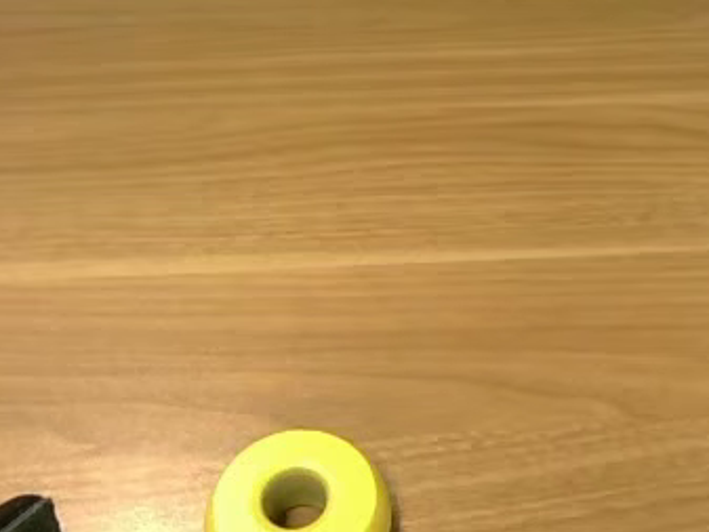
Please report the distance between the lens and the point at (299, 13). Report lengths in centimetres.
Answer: 46 centimetres.
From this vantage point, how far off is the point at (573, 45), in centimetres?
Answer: 43 centimetres.
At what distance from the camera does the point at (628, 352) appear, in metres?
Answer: 0.28 metres.
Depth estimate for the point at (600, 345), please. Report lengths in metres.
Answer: 0.28 metres.
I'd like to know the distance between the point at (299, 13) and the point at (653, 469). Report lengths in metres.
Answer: 0.33 metres.
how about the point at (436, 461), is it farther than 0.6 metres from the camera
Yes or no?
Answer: No.
